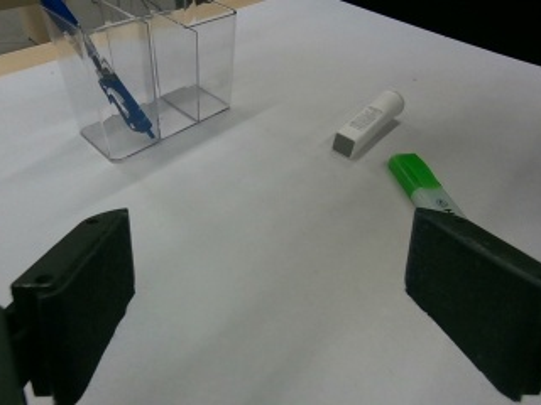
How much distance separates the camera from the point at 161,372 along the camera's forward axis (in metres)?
0.175

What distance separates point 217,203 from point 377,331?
130mm

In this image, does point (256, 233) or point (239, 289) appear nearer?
point (239, 289)

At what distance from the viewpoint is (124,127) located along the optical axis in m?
0.262

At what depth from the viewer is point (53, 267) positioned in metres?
0.065

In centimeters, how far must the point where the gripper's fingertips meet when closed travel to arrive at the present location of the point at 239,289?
10.9

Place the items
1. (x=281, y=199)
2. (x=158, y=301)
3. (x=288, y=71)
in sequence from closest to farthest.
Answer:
(x=158, y=301)
(x=281, y=199)
(x=288, y=71)

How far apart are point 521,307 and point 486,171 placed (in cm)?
28.7

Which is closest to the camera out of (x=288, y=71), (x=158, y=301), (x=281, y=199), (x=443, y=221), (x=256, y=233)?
(x=443, y=221)

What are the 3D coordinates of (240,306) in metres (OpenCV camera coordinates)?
(-0.017, 0.058, 0.205)

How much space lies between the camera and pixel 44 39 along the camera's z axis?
1740 millimetres

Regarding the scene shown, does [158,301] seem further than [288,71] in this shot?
No

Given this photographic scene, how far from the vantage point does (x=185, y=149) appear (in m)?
0.296

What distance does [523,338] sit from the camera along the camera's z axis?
0.071 metres

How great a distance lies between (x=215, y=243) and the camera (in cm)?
23.3

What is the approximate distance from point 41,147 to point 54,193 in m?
0.058

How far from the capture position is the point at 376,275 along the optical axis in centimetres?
23.1

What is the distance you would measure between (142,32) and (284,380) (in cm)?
22.1

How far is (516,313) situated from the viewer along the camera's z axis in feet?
0.235

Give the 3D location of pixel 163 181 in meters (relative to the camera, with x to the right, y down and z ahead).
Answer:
(-0.080, -0.016, 0.267)

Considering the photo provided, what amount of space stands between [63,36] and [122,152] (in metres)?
0.087

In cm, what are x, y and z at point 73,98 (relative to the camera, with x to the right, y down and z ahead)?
(-14.9, -7.9, 26.6)

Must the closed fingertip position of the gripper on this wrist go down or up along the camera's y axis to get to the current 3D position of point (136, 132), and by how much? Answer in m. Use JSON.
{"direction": "up", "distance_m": 0.061}

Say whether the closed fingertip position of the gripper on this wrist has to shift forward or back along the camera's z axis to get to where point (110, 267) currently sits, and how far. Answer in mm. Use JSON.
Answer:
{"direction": "back", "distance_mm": 34}

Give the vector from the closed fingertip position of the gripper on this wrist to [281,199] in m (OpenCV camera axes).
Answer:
(0.007, -0.009, 0.155)

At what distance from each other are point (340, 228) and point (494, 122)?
0.236 metres

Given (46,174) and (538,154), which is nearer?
(46,174)
